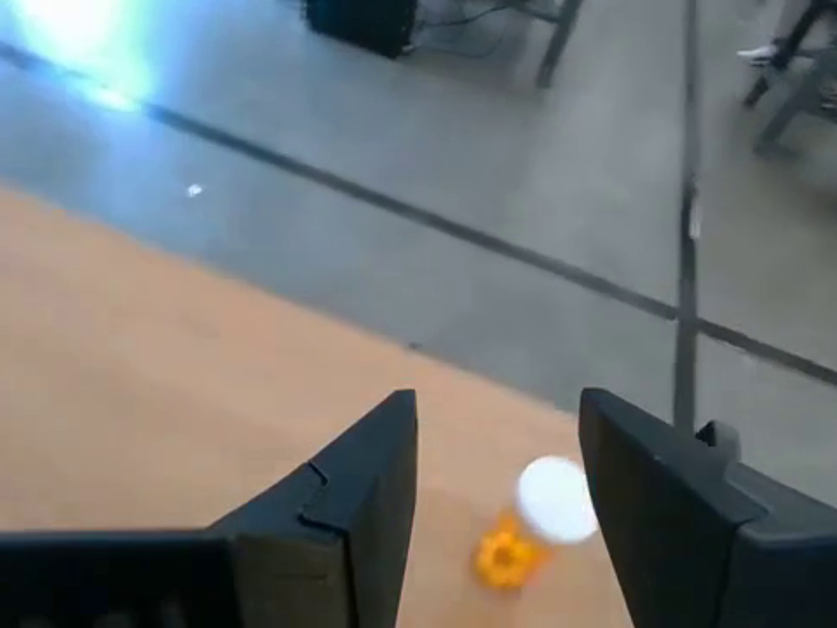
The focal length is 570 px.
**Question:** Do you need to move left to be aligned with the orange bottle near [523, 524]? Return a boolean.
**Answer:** false

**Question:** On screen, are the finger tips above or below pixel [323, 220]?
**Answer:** In the photo, the finger tips are below pixel [323, 220].

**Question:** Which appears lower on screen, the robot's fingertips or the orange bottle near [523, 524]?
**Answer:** The orange bottle near [523, 524] is lower in the shot.

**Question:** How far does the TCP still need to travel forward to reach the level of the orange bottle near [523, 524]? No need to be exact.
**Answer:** Roughly 4 centimeters ahead of the tips.

